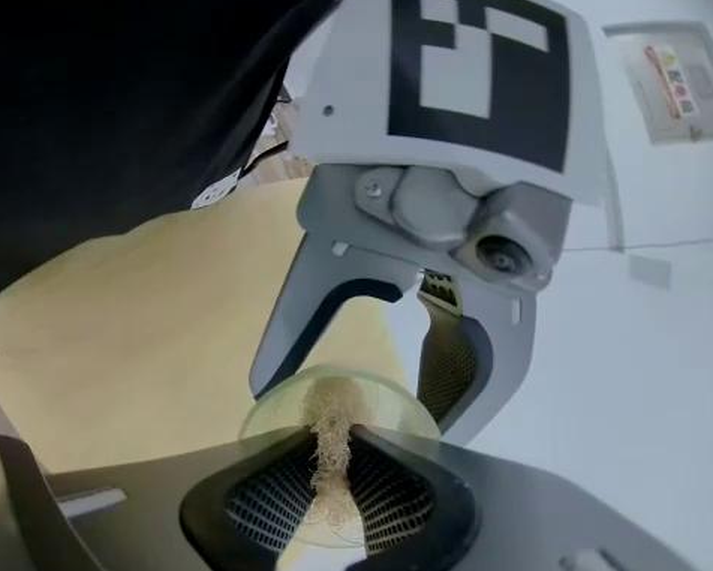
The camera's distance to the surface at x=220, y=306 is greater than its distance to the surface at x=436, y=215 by 7in.
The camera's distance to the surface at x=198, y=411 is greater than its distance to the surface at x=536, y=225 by 6in.
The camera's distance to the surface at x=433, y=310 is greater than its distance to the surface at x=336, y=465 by 2in.
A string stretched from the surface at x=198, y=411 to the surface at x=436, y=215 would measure 13in.
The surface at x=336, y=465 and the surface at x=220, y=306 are 10in apart.
